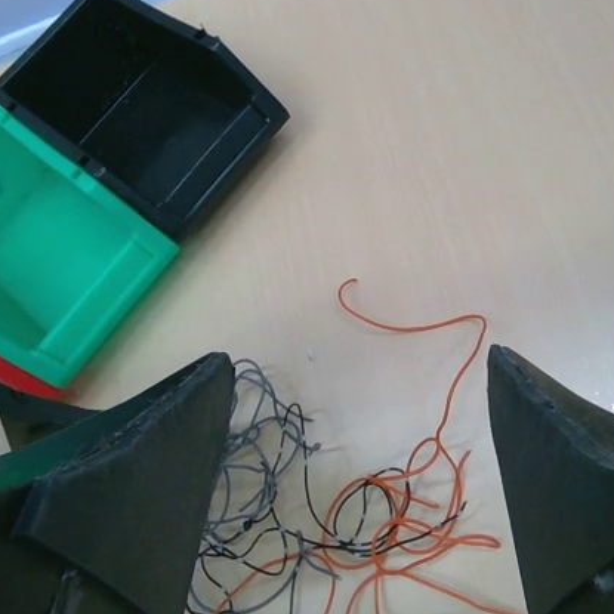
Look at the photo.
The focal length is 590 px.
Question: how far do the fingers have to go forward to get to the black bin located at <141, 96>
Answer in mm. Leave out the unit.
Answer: 353

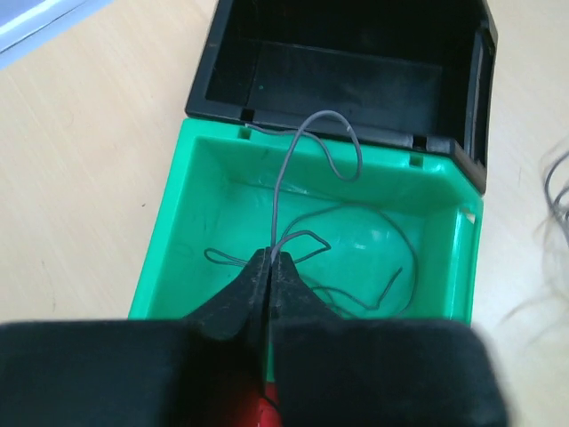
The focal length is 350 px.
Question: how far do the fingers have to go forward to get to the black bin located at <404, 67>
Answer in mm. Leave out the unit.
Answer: 176

